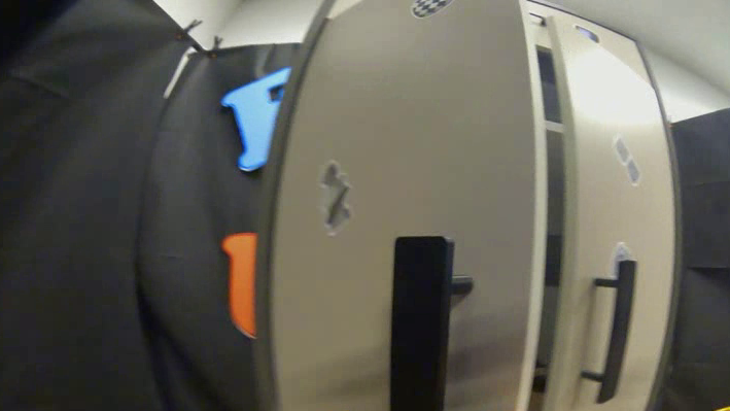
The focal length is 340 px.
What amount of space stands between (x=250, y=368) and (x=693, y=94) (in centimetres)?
233.8

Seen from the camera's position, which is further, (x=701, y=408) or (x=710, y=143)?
(x=710, y=143)

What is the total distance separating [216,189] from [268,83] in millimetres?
378

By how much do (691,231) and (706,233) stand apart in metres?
0.07

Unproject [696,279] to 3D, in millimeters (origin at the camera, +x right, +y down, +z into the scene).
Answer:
(1213, 232, 727)

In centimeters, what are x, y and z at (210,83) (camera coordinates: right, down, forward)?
(-50.4, -45.5, 89.5)

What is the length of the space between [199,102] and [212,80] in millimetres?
98

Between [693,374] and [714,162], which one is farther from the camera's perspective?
[714,162]

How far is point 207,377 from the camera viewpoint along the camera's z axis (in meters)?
0.69

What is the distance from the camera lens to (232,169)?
2.815 feet

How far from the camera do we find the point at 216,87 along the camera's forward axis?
0.90m

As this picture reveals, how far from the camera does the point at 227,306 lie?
75.0 centimetres

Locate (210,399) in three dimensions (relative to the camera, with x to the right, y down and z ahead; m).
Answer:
(-0.459, 0.531, 0.672)

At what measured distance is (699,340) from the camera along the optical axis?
0.62 meters

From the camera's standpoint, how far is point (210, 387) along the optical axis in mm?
679

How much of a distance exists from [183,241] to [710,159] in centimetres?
183.5

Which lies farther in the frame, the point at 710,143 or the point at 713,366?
the point at 710,143

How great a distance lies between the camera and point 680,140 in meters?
0.92

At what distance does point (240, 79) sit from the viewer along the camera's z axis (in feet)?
3.02

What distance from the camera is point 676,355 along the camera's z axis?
0.68 m

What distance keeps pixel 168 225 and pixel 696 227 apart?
5.774ft
